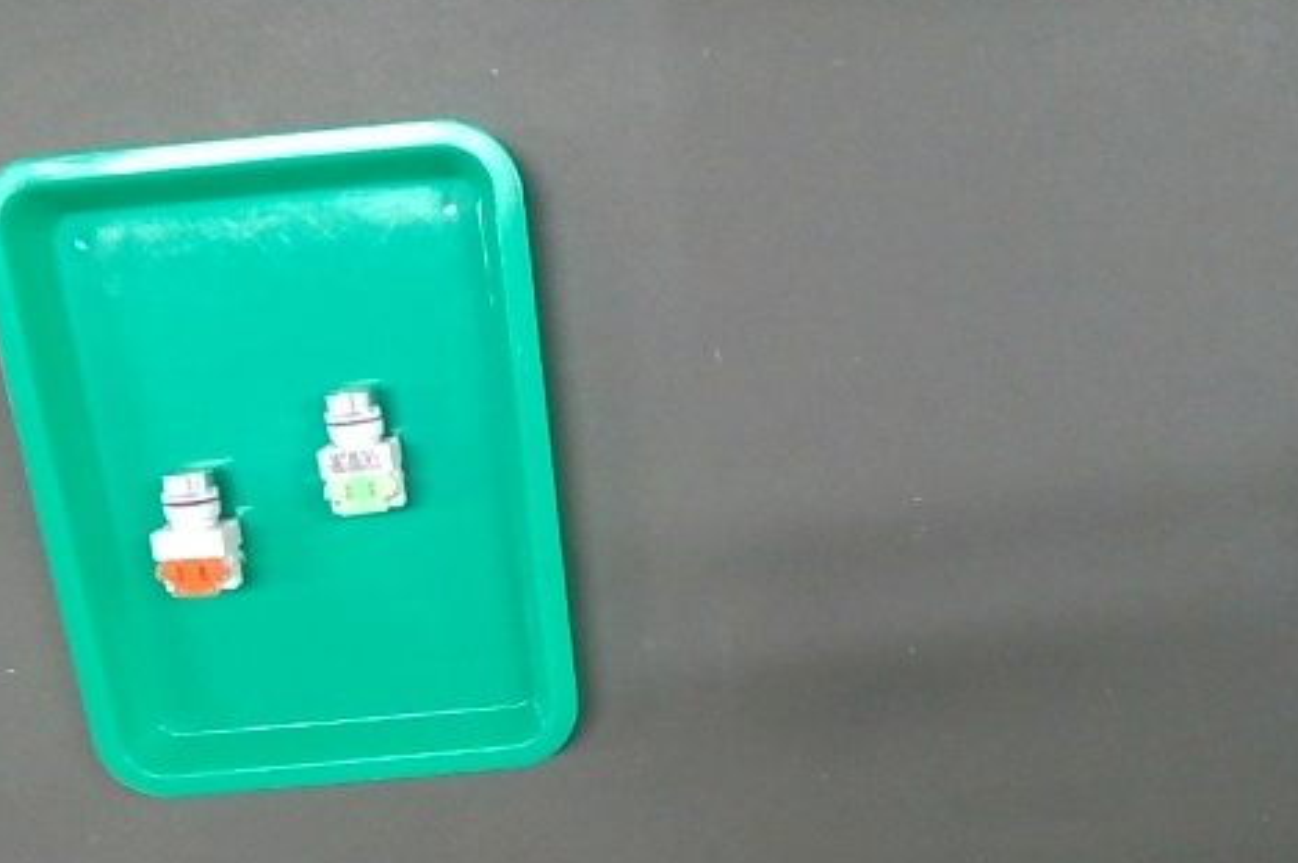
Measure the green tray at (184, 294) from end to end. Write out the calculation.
Real span: about 32.9 cm
Edge pixels: (240, 142), (309, 783)
Span in pixels = sqrt((309 - 240)^2 + (783 - 142)^2) = 645 px
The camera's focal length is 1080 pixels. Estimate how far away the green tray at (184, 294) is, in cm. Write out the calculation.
Distance from the camera = focal length * real span / span in pixels = 1080 * 32.9 / 645 = 55.1 cm
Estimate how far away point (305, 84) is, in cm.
51.5
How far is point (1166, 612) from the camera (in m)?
0.596
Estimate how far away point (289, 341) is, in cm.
54.6
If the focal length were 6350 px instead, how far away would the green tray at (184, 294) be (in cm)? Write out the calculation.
Distance from the camera = focal length * real span / span in pixels = 6350 * 32.9 / 645 = 323.9 cm
